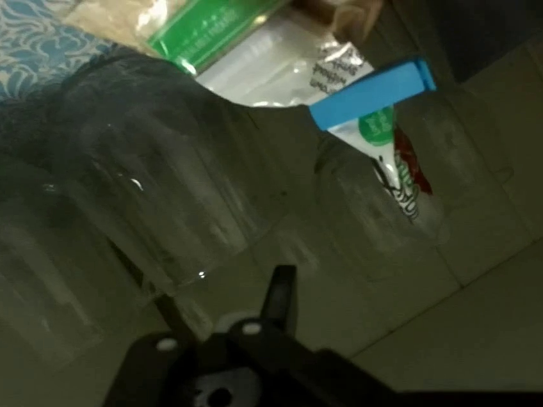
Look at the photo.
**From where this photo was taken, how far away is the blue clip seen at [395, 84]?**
Around 196 millimeters

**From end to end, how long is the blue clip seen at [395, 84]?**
Around 53 millimeters

